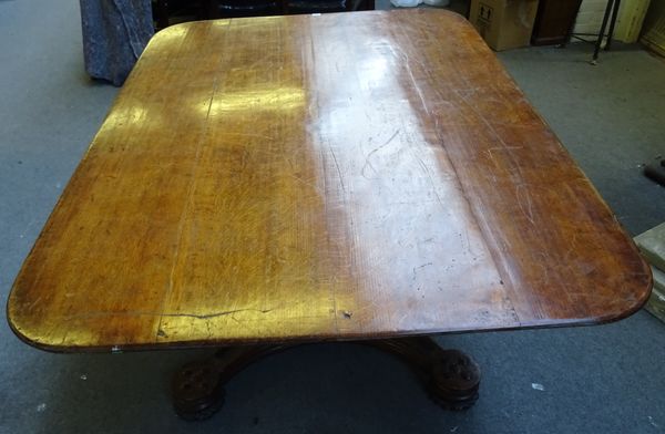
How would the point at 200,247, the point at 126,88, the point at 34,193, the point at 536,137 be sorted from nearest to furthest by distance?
the point at 200,247
the point at 536,137
the point at 126,88
the point at 34,193

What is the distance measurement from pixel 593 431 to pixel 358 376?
60 centimetres

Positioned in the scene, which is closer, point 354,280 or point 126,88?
point 354,280

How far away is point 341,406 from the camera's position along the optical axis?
54.0 inches

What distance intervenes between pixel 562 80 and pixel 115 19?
2.43 metres

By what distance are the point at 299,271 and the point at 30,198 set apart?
1791 mm

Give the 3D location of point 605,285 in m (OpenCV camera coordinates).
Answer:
(0.39, 0.10, 0.75)

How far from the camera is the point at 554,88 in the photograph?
2.83m

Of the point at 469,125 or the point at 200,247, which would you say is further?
the point at 469,125

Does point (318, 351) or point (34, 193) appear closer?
point (318, 351)

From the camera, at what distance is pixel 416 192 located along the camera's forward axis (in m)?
0.95

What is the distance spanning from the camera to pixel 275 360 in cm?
150

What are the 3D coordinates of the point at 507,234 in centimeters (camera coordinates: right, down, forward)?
(28, 3, 85)

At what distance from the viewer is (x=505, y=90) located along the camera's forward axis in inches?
49.3

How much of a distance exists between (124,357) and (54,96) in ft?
6.48

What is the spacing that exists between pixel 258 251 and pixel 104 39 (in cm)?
255

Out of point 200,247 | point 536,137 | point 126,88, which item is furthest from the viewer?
point 126,88

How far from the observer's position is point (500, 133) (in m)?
1.10

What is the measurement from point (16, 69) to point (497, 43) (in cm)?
295

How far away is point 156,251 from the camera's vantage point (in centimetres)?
85

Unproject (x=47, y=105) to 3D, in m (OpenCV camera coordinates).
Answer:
(-1.53, -0.60, 2.81)

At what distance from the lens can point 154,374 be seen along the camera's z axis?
1475 mm

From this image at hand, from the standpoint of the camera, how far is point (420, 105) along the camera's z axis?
121 cm
